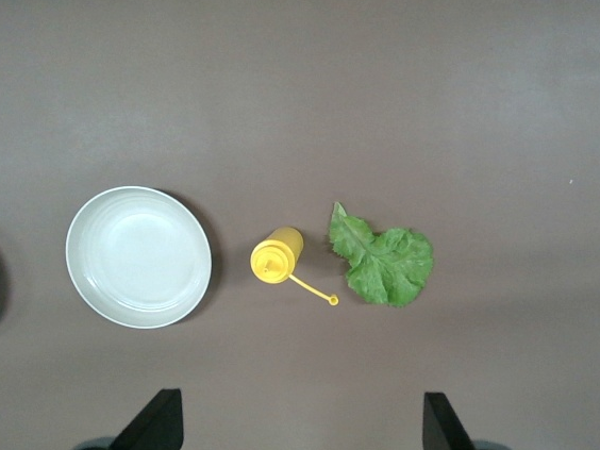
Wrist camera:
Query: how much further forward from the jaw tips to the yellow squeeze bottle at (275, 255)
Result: around 26.7 centimeters
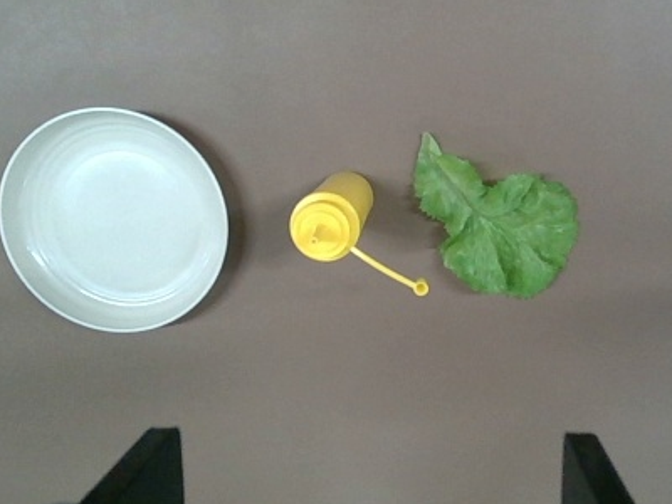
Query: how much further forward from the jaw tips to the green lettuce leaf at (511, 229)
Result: around 40.2 centimeters
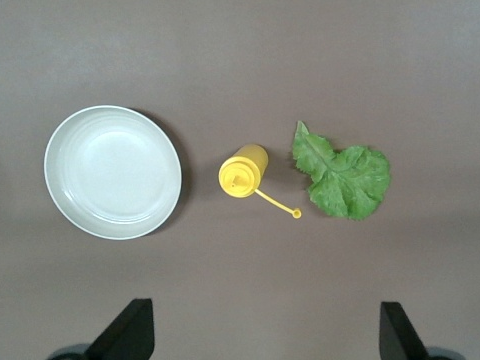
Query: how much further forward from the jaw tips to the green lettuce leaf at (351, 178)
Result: around 40.1 centimeters
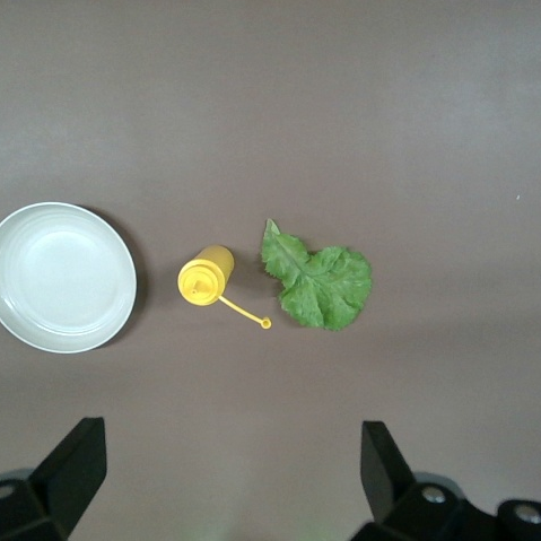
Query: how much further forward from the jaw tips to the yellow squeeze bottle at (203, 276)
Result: around 26.7 centimeters
